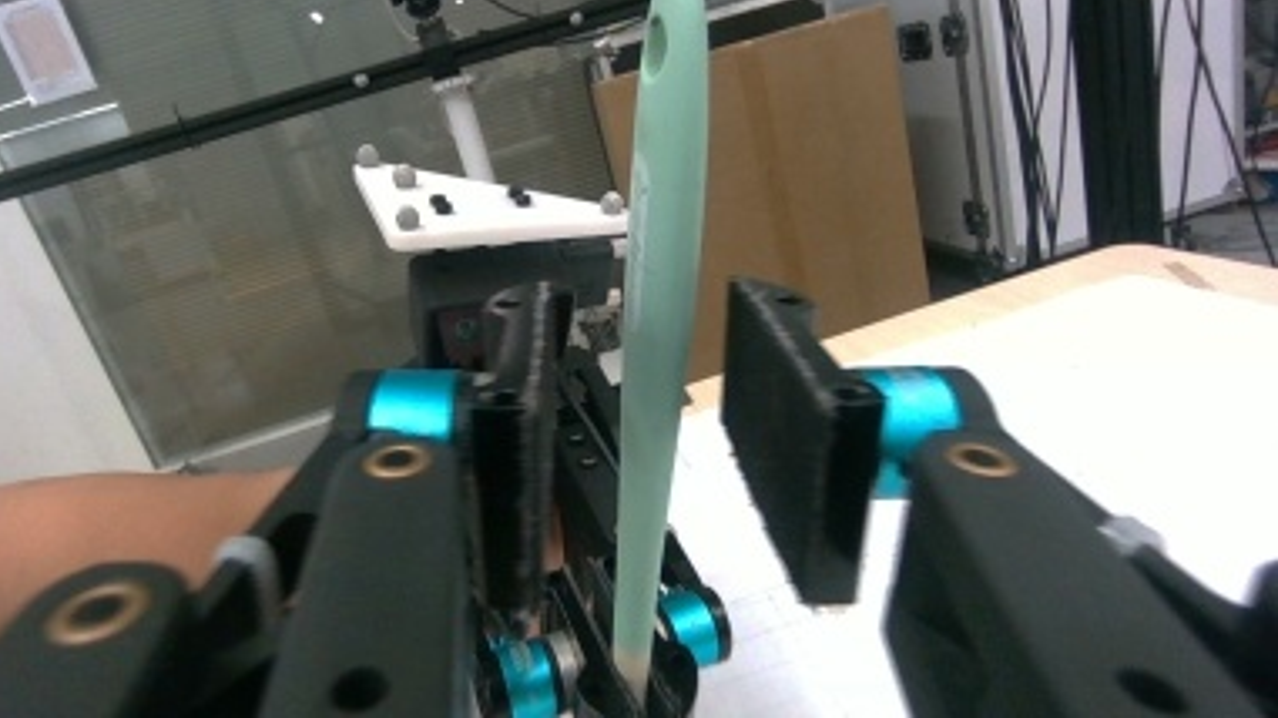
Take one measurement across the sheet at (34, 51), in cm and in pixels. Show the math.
Physical size ≈ 20.2 cm
Edges: (11, 62), (72, 34)
Size in pixels = √((72 − 11)² + (62 − 34)²) = 67 px
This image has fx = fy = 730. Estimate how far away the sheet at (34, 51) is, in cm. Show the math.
Distance = focal length × physical size ÷ size in pixels = 730 × 20.2 ÷ 67 = 220.1 cm
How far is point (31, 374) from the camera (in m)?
2.403
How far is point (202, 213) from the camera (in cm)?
238.2
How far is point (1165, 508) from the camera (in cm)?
33.0
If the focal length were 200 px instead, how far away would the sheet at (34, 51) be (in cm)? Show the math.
Distance = focal length × physical size ÷ size in pixels = 200 × 20.2 ÷ 67 = 60.3 cm
